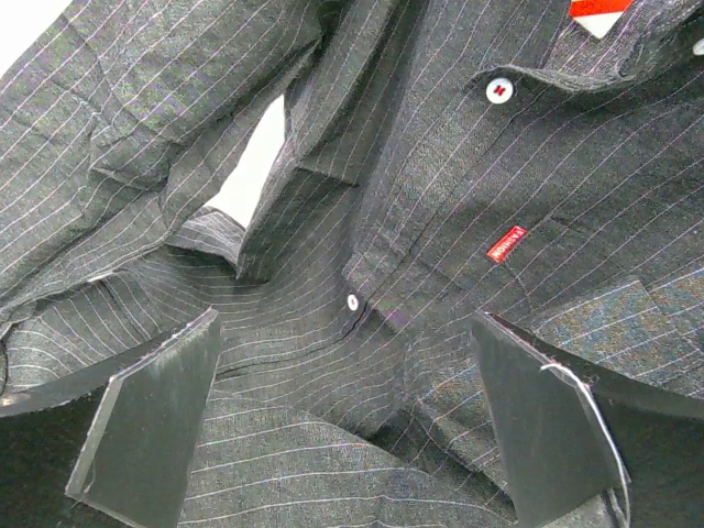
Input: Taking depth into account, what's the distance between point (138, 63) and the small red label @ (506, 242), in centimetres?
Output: Just about 23.1 centimetres.
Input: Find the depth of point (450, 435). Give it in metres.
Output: Looks like 0.178 metres.
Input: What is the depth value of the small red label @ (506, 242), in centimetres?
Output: I'd estimate 21.1 centimetres.
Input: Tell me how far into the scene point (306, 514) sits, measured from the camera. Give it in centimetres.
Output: Approximately 18.6 centimetres.
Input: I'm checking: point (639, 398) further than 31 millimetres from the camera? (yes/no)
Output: Yes
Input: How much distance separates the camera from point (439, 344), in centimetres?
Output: Roughly 22.7 centimetres from the viewpoint.
